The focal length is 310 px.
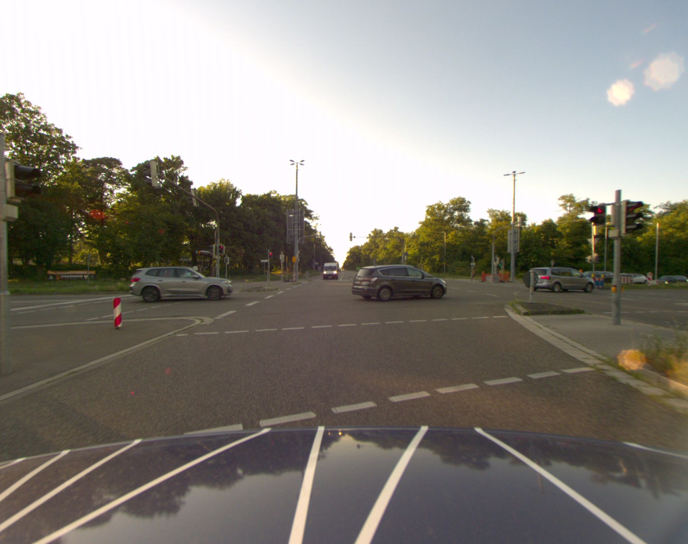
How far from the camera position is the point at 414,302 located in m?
14.2

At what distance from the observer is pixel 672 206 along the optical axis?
69624 millimetres

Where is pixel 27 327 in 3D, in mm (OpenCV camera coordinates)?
(-9363, 1622, 8286)

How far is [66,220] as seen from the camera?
29.8 metres

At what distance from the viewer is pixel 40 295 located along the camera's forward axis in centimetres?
1525

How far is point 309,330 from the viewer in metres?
8.20

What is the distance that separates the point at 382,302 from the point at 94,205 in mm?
56745

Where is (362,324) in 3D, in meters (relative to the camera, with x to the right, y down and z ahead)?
(0.48, 1.52, 8.87)

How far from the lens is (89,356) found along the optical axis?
5.56 meters

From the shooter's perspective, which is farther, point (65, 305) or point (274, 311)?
point (65, 305)

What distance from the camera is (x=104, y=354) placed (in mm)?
5711

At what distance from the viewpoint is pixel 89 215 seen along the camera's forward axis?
49.4 meters

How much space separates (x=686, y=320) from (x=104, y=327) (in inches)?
707

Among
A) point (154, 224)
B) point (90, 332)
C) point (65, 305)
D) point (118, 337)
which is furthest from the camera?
point (154, 224)

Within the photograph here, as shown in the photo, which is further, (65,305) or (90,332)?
(65,305)

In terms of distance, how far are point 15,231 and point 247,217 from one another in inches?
1068

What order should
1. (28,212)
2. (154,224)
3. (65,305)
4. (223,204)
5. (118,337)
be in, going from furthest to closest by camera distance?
(223,204) > (154,224) > (28,212) > (65,305) > (118,337)

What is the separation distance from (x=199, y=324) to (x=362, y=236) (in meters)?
31.7

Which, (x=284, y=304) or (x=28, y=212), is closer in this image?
(x=284, y=304)

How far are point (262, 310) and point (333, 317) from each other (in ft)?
10.3

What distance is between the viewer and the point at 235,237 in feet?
148

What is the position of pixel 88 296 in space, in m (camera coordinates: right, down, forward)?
(-14.27, 1.38, 15.89)

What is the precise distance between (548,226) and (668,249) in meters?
22.1
